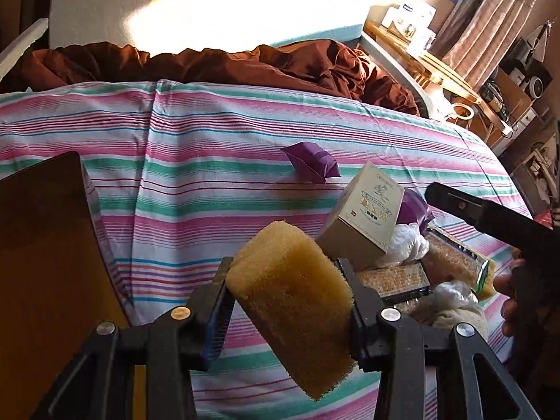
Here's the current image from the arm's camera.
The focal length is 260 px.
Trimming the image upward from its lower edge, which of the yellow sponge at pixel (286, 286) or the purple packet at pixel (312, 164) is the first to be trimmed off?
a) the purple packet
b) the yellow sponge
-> b
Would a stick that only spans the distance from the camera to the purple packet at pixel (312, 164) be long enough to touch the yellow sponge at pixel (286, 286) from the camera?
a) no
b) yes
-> b
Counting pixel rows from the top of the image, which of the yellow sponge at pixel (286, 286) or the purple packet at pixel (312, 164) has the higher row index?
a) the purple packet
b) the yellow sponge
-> b
